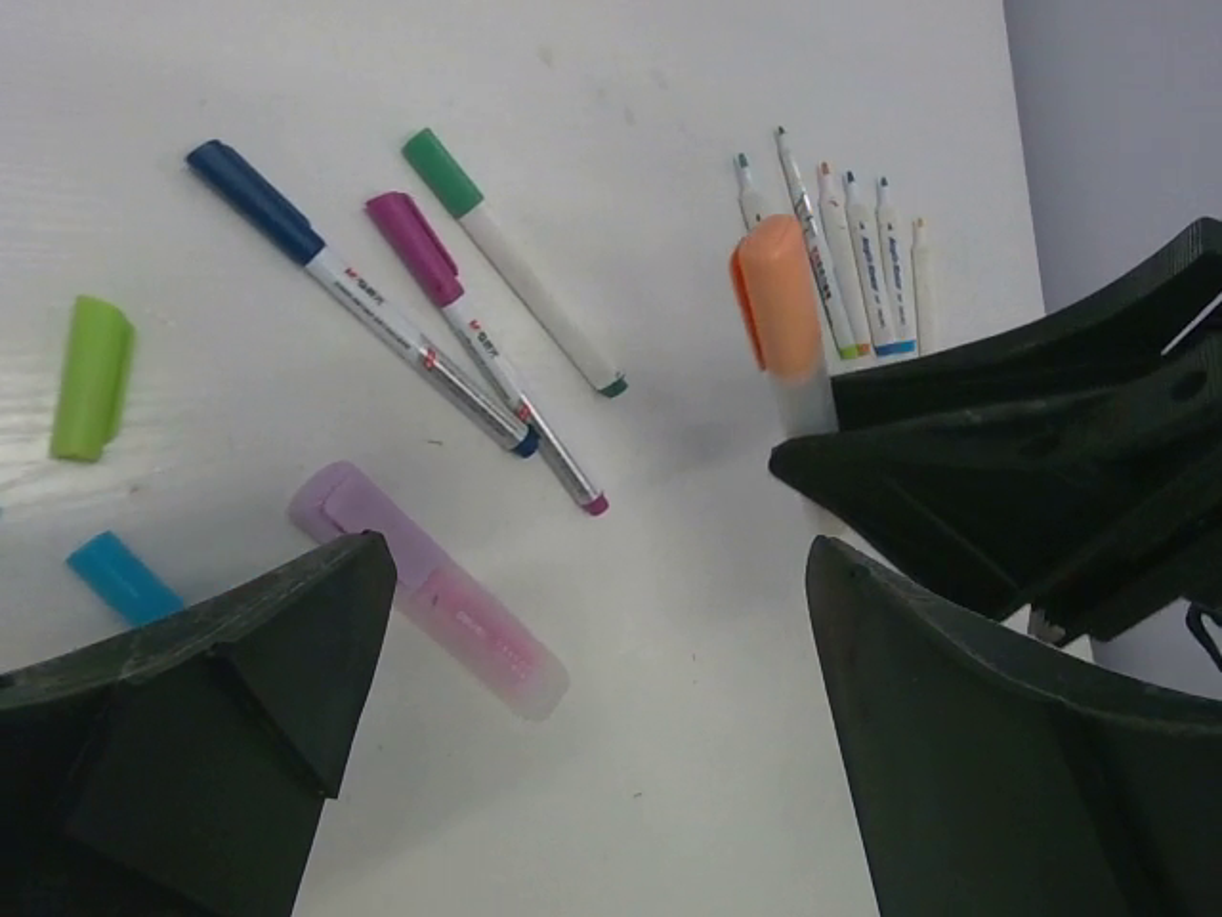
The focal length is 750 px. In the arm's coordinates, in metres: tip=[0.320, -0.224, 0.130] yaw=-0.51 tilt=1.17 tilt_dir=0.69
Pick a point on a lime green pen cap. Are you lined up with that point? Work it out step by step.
Lime green pen cap: pixel (90, 386)
Where the gripper would land if lowered straight down: (361, 552)
Error right in the image ≈ -0.078 m
Error up in the image ≈ 0.040 m
Image right, in the arm's axes = (cos(yaw), sin(yaw)) = (cos(-0.51), sin(-0.51)) = (0.873, -0.488)
Image up, in the arm's axes = (-sin(yaw), cos(yaw)) = (0.488, 0.873)
Move = error right × image right + error up × image up = -0.078 × (0.873, -0.488) + 0.040 × (0.488, 0.873) = (-0.049, 0.073) m
New position = tip + move = (0.320, -0.224) + (-0.049, 0.073) = (0.271, -0.151) m
Distance to move = √((-0.049)² + 0.073²) = 0.088 m
Lined up (within 0.02 m)? 0.088 ≥ 0.02, so no
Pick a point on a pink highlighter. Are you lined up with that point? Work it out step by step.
Pink highlighter: pixel (337, 505)
Where the gripper would land if lowered straight down: (361, 552)
Error right in the image ≈ -0.015 m
Error up in the image ≈ 0.013 m
Image right, in the arm's axes = (cos(yaw), sin(yaw)) = (cos(-0.51), sin(-0.51)) = (0.873, -0.488)
Image up, in the arm's axes = (-sin(yaw), cos(yaw)) = (0.488, 0.873)
Move = error right × image right + error up × image up = -0.015 × (0.873, -0.488) + 0.013 × (0.488, 0.873) = (-0.007, 0.019) m
New position = tip + move = (0.320, -0.224) + (-0.007, 0.019) = (0.313, -0.205) m
Distance to move = √((-0.007)² + 0.019²) = 0.02025 m
Lined up (within 0.02 m)? 0.02025 ≥ 0.02, so no
